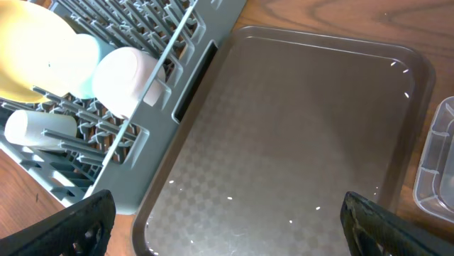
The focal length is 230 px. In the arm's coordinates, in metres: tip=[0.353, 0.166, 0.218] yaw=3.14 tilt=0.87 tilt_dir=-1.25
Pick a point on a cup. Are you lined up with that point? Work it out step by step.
Cup: at (27, 121)
Spot straight below the gripper: (288, 216)
Gap right in the picture ≈ -0.393 m
Gap up in the picture ≈ 0.142 m
Picture right, in the arm's axes = (cos(yaw), sin(yaw)) = (cos(3.14), sin(3.14)) = (-1.000, 0.002)
Picture up, in the arm's axes = (-sin(yaw), cos(yaw)) = (-0.002, -1.000)
Move = gap right × picture right + gap up × picture up = -0.393 × (-1.000, 0.002) + 0.142 × (-0.002, -1.000) = (0.393, -0.143) m
Target = tip + move = (0.353, 0.166) + (0.393, -0.143) = (0.746, 0.023) m
Distance to move = √(0.393² + (-0.143)²) = 0.418 m
Lined up (within 0.02 m)? 0.418 ≥ 0.02, so no
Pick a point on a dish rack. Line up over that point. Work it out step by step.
Dish rack: at (108, 159)
Spot straight below the gripper: (288, 216)
Gap right in the picture ≈ -0.206 m
Gap up in the picture ≈ 0.067 m
Picture right, in the arm's axes = (cos(yaw), sin(yaw)) = (cos(3.14), sin(3.14)) = (-1.000, 0.002)
Picture up, in the arm's axes = (-sin(yaw), cos(yaw)) = (-0.002, -1.000)
Move = gap right × picture right + gap up × picture up = -0.206 × (-1.000, 0.002) + 0.067 × (-0.002, -1.000) = (0.206, -0.067) m
Target = tip + move = (0.353, 0.166) + (0.206, -0.067) = (0.559, 0.099) m
Distance to move = √(0.206² + (-0.067)²) = 0.217 m
Already lined up (within 0.02 m)? 0.217 ≥ 0.02, so no
